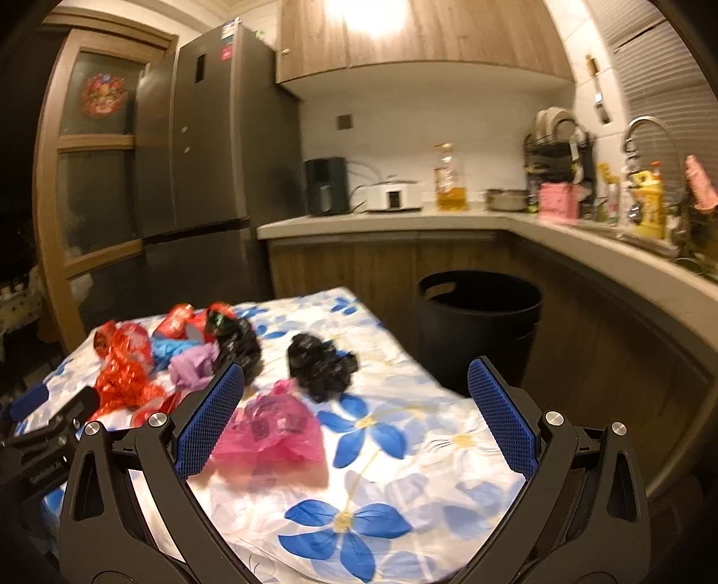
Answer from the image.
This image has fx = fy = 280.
Less than 200 cm from the camera: is that where pixel (395, 272) is? Answer yes or no.
yes
Guess how far pixel (400, 229) is from the lens. Measure in cm.
Looks like 95.8 cm.
What depth does the camera see pixel (246, 83) at? Measure in cm.
About 83.3 cm from the camera.
depth of pixel (308, 277)
Measure in cm.
It's 109.6 cm away.
What's the camera depth reading for pixel (489, 476)? Measure in cm.
Maybe 18.0 cm.
Quick one: pixel (183, 357) or pixel (406, 142), which is farther out from the camera?
Pixel (406, 142) is deeper.
what's the real distance pixel (395, 272) to pixel (489, 476)
Measure in cm.
Just about 86.5 cm.
